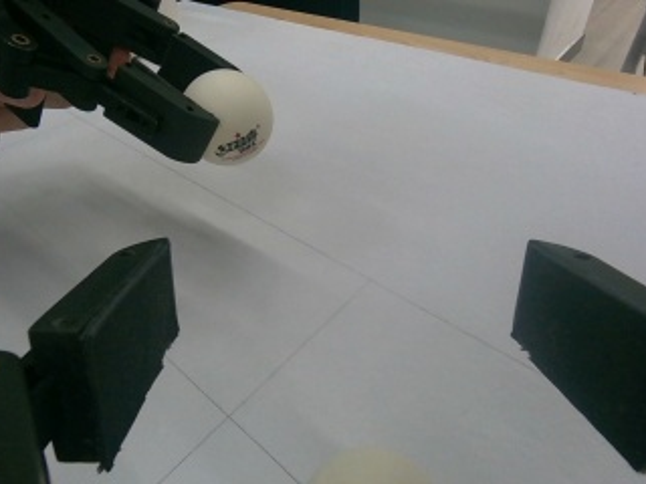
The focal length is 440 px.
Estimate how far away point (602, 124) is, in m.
0.32
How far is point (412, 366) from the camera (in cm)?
17.9
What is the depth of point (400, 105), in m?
0.35
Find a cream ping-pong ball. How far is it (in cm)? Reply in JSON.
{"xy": [225, 91], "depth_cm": 17.2}
